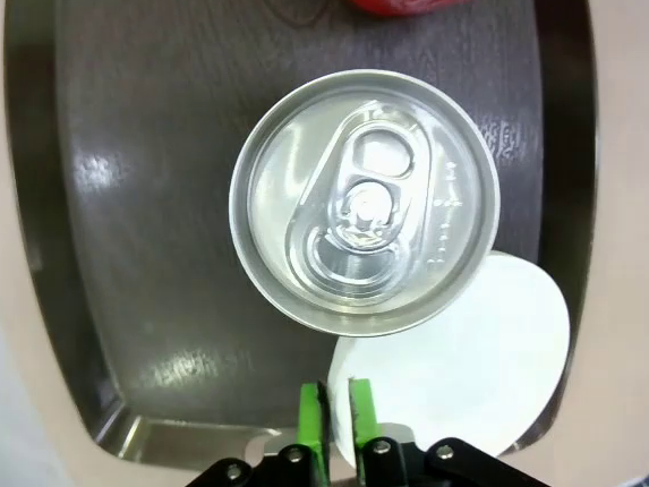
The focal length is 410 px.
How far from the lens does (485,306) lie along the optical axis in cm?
16.1

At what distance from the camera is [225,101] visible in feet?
0.64

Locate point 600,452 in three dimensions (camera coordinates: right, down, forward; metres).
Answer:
(0.245, 0.181, 0.270)

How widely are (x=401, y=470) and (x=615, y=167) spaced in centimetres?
21.5

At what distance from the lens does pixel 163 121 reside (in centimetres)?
19.3

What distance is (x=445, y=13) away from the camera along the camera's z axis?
187mm

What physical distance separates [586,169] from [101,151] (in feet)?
0.89

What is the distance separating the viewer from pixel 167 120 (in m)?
0.19

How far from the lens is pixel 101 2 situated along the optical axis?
17.2 cm

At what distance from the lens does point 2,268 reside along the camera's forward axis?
0.19m

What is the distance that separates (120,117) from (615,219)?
0.953 feet

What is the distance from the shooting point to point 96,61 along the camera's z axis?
0.18 metres

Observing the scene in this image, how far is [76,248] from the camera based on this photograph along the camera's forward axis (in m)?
0.21

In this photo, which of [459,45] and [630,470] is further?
[630,470]

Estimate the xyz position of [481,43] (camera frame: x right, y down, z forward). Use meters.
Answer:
(0.085, -0.107, 0.191)

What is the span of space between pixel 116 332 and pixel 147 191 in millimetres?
90

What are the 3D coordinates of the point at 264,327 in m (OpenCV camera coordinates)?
(-0.034, 0.048, 0.228)

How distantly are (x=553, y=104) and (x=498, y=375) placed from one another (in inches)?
5.88

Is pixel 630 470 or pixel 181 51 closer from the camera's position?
pixel 181 51

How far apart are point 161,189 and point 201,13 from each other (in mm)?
95

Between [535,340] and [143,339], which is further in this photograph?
[143,339]
